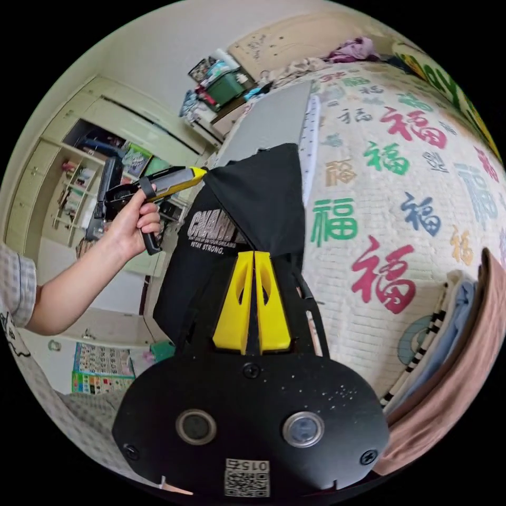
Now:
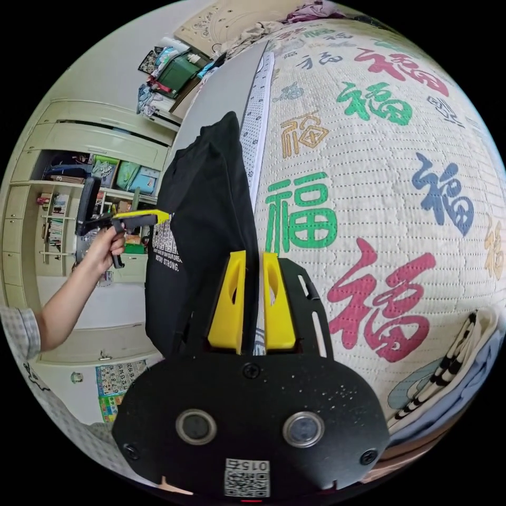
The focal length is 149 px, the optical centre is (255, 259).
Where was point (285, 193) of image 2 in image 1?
[327, 207]
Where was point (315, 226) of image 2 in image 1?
[344, 227]
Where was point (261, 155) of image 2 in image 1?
[310, 181]
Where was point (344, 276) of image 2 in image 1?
[361, 256]
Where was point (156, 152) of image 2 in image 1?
[187, 157]
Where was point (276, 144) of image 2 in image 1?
[322, 176]
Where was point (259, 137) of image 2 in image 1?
[309, 169]
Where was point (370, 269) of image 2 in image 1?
[376, 252]
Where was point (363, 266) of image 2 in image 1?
[371, 250]
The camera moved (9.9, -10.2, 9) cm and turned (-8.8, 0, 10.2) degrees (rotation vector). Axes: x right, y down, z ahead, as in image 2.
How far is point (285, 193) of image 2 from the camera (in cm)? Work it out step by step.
In image 1: (327, 207)
Lens distortion: too large to triangulate
Depth ≈ 20.7 cm
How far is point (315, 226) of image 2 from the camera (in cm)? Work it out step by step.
In image 1: (344, 227)
Lens distortion: too large to triangulate
Depth ≈ 18.1 cm
